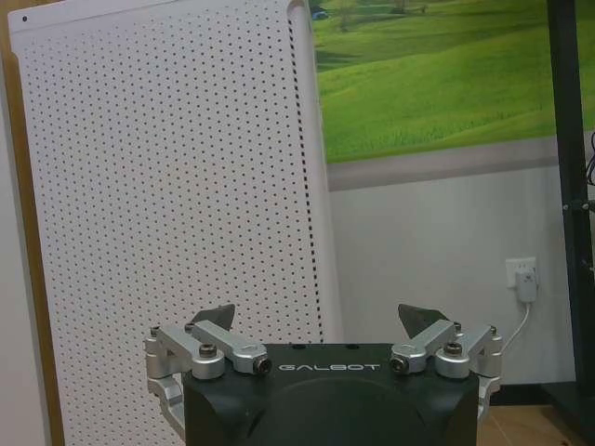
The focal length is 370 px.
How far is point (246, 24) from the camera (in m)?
0.62
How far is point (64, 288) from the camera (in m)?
0.69
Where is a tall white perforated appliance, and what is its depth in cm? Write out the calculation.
Position in the image: (168, 186)
Edge pixels: (40, 232), (326, 199)
Apparent size = √((326 - 40)² + (232 - 199)²) = 288 px
Actual size ≈ 54.5 cm
Depth = focal length × actual size / apparent size = 370 × 54.5 / 288 = 70.0 cm
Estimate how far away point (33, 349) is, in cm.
74.1
